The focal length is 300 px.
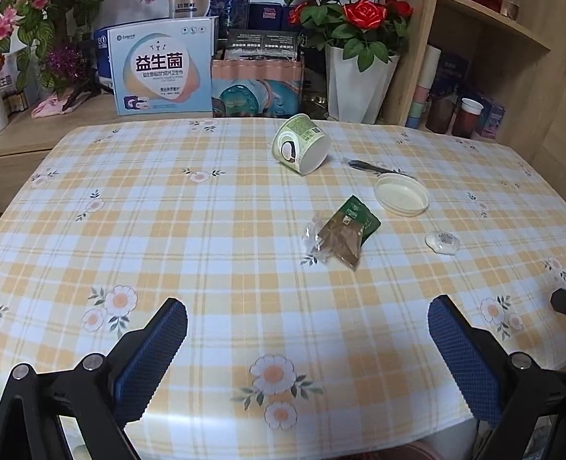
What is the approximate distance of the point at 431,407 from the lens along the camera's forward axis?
21.9 centimetres

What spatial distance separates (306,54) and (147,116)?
18.43 inches

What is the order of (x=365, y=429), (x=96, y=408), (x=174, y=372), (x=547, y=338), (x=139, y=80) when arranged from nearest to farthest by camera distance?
(x=96, y=408) → (x=365, y=429) → (x=174, y=372) → (x=547, y=338) → (x=139, y=80)

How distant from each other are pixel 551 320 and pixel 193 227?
50.1 cm

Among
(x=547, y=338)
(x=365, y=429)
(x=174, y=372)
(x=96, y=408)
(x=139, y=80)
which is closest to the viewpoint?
(x=96, y=408)

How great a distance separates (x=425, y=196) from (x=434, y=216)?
0.121ft

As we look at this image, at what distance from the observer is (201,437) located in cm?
19.8

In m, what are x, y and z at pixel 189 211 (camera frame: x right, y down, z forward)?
(-0.122, -0.023, 0.380)

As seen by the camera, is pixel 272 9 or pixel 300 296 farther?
pixel 272 9

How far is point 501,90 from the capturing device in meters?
0.684

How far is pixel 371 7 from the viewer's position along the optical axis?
1.384 ft

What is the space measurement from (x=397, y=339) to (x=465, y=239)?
0.212m

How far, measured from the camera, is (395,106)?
0.637 metres

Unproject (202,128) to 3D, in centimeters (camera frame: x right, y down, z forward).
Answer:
(-16.0, -19.6, 55.1)

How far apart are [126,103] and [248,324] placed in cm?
66.2

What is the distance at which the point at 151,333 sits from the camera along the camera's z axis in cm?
8.5

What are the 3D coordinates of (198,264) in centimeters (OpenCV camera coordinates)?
(-9.4, 3.9, 32.0)

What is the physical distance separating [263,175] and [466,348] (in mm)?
403

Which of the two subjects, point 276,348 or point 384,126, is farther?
point 384,126

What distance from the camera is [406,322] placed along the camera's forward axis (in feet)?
0.927

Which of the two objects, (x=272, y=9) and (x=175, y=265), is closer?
(x=175, y=265)

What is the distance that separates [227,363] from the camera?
244 mm

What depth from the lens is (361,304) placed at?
0.298 metres
